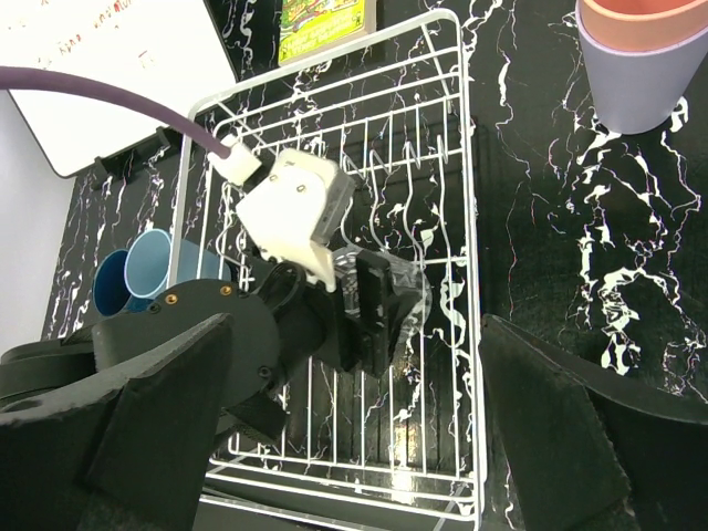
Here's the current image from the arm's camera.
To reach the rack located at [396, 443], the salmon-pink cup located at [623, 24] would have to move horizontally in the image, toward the left.
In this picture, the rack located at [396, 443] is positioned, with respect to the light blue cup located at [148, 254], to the right.
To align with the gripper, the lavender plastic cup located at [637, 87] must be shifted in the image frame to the left.
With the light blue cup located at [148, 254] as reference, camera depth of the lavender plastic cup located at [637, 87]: closer.
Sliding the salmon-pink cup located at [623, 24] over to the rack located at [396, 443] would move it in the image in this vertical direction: down.
